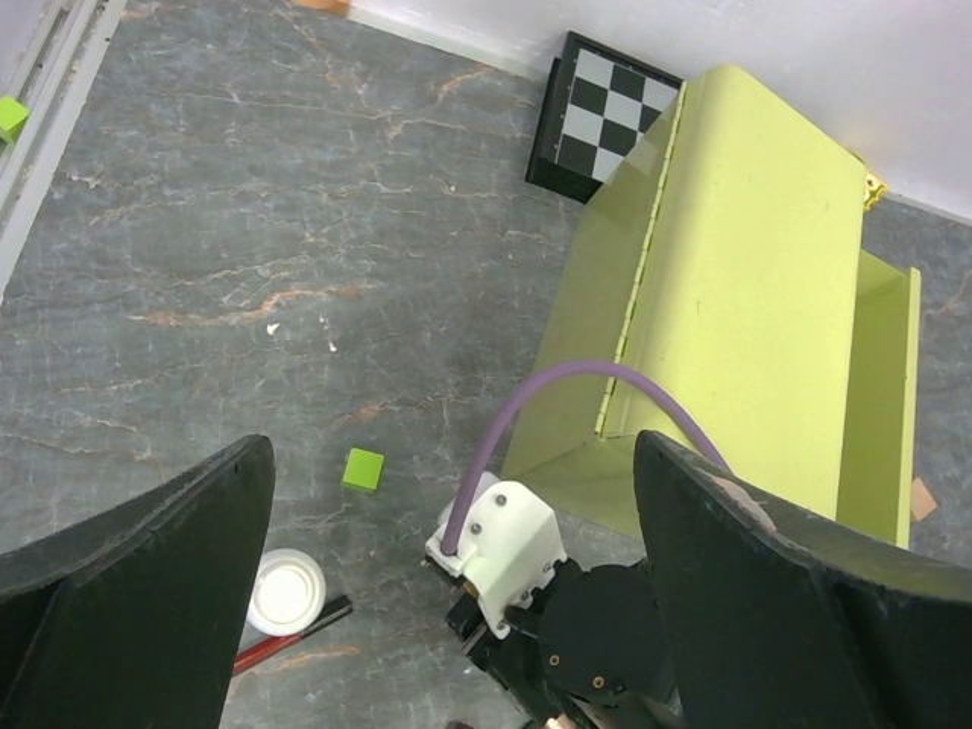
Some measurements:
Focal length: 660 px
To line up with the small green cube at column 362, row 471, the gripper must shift left.
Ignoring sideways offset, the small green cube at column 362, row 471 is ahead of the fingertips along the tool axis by 6 inches.
